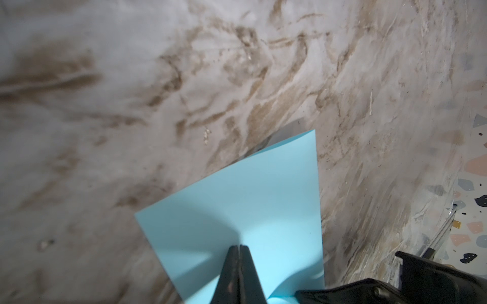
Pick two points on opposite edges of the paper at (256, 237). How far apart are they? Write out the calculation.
Real span ≈ 10.7 cm
Edges: (170, 280), (320, 207)
Apparent span = sqrt((320 - 170)^2 + (280 - 207)^2) = 167 px
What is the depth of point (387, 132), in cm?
16.8
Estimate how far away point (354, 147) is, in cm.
14.2
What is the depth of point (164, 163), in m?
0.069
